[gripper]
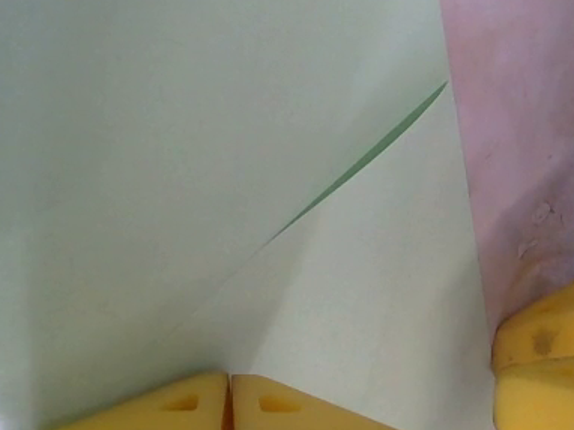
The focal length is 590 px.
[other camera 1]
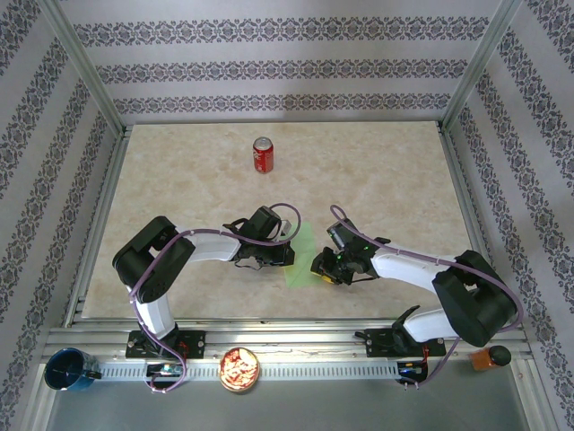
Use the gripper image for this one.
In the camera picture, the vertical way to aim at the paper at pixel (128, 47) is up.
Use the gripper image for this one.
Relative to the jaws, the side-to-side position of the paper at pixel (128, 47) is 12 millimeters to the left.
